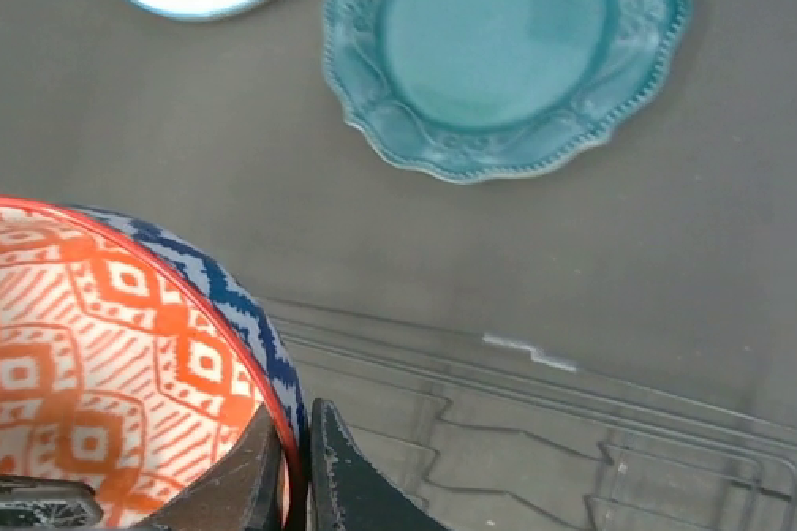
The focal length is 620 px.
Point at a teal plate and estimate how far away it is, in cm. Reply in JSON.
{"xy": [521, 40], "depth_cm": 36.7}
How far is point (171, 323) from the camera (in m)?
0.16
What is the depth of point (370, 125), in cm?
37.7
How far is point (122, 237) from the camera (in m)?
0.11
